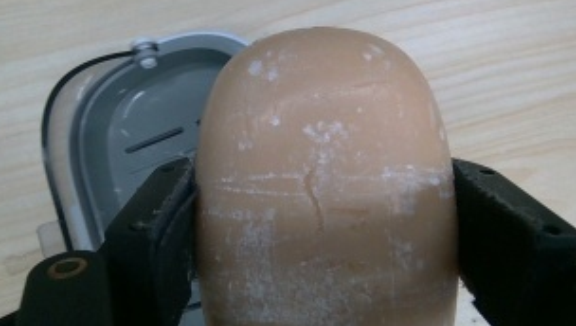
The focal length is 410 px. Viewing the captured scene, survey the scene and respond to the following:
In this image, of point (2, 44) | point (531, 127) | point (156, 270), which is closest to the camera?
point (156, 270)

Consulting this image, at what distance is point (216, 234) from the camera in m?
0.081

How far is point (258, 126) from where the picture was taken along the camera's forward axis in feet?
0.266

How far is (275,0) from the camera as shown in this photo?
204 mm

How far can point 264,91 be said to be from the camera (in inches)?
3.27

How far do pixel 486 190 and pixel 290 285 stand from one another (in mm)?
43

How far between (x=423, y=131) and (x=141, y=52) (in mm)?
109

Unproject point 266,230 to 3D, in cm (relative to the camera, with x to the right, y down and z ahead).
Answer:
(-0.4, 1.3, 7.8)

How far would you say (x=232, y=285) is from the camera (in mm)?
80

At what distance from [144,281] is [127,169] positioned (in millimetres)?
105

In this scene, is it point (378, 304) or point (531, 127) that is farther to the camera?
point (531, 127)

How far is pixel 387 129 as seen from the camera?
0.267 ft

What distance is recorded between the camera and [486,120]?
0.680 feet

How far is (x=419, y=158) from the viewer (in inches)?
3.24

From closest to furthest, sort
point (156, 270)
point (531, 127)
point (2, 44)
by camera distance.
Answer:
point (156, 270), point (2, 44), point (531, 127)

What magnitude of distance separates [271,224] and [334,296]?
18 mm

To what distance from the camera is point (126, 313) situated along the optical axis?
70 millimetres

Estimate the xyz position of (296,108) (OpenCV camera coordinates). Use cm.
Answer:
(0.2, -1.1, 8.1)

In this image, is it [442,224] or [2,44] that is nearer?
[442,224]

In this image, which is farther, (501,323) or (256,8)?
(256,8)

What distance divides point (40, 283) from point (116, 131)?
0.111 meters

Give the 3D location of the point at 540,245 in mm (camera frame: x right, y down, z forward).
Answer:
(42, 14, 67)
